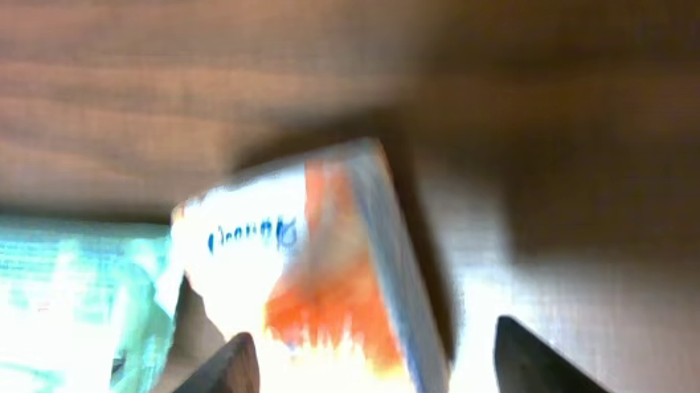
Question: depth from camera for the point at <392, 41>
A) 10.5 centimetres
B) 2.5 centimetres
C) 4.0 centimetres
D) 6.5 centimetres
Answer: A)

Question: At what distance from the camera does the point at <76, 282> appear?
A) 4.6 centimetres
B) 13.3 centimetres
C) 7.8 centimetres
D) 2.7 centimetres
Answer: B)

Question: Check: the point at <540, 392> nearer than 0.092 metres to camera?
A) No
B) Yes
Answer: B)

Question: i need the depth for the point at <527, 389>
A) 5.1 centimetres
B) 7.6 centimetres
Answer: B)

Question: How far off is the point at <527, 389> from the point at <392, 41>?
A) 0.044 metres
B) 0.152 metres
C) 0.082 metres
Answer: C)

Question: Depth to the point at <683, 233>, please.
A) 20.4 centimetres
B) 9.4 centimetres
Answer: B)

